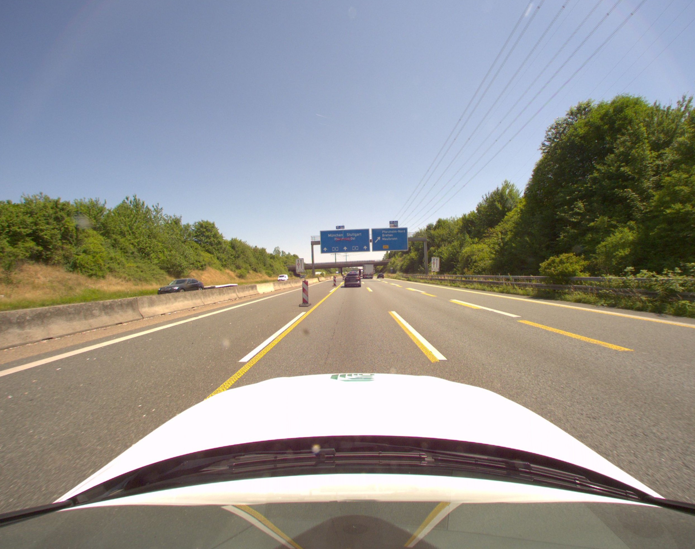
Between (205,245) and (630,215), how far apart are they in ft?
244

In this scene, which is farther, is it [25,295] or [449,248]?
[449,248]

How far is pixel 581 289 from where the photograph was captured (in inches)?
516

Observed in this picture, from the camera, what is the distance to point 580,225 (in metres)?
19.9

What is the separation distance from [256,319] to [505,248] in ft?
86.9

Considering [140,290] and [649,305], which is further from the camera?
[140,290]

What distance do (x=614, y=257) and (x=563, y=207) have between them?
37.3ft

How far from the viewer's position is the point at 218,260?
235 ft

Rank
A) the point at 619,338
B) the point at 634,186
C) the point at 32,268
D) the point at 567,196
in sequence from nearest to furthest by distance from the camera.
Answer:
1. the point at 619,338
2. the point at 634,186
3. the point at 567,196
4. the point at 32,268

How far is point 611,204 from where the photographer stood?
18.8m

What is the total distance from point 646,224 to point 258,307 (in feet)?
67.8

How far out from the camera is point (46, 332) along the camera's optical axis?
675cm

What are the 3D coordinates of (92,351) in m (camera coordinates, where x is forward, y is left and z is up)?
(5.56, 5.20, -1.55)

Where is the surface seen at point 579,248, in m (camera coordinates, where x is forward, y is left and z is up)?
(18.71, -16.18, 1.80)

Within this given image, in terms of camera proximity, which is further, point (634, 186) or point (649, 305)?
point (634, 186)

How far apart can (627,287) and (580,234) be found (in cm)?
1243

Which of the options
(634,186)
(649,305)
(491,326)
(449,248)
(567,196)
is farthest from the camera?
(449,248)

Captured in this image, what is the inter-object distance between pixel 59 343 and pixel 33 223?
113 feet

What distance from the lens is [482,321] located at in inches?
327

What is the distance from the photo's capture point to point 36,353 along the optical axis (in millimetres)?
5514

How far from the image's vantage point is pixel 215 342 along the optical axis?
623 centimetres

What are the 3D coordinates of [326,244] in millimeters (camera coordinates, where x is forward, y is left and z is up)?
(50644, 3954, 5500)

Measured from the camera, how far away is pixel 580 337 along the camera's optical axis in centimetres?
617
